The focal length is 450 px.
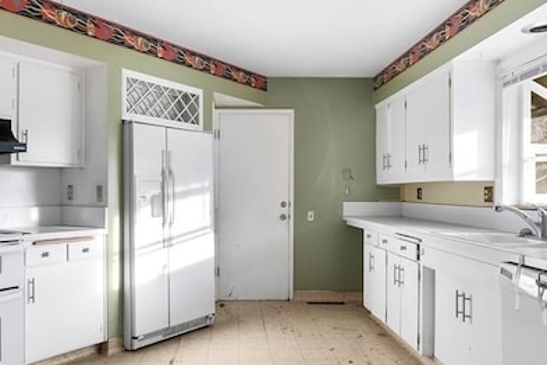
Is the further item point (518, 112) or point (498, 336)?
point (518, 112)

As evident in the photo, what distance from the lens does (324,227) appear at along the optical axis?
5.02 metres

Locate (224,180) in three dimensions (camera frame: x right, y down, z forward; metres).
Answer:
(-0.54, -0.02, 4.89)

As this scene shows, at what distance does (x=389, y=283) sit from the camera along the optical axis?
3.76m

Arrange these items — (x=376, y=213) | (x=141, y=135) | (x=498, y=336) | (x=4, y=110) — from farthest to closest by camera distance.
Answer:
(x=376, y=213), (x=141, y=135), (x=4, y=110), (x=498, y=336)

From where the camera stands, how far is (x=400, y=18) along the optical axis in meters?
3.40

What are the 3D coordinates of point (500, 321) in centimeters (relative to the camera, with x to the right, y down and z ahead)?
(110, 68, 233)

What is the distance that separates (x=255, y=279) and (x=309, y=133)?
170 centimetres

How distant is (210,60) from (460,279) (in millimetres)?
2873

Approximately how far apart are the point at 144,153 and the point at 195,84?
100cm

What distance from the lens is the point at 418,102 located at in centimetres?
391

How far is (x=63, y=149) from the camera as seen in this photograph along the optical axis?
329cm

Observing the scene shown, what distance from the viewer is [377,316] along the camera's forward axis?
13.2 ft

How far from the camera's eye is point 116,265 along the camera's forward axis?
3.38 metres

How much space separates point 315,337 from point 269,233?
143cm

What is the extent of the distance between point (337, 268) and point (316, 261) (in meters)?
0.24

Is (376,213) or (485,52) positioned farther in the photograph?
(376,213)

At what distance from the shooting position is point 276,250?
16.3ft

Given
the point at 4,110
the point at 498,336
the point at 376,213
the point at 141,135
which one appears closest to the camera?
the point at 498,336

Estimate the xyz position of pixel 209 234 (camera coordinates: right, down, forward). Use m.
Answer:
(-0.58, 0.47, 4.04)

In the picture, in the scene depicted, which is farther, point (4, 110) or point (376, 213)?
point (376, 213)

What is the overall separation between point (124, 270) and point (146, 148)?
38.1 inches

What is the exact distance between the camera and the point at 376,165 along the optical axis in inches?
198
